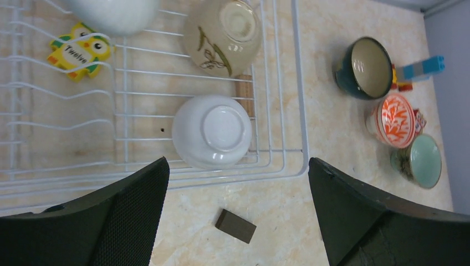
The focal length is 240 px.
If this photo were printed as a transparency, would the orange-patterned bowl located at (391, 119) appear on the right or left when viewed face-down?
Left.
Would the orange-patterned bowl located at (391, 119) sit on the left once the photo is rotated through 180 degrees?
Yes.
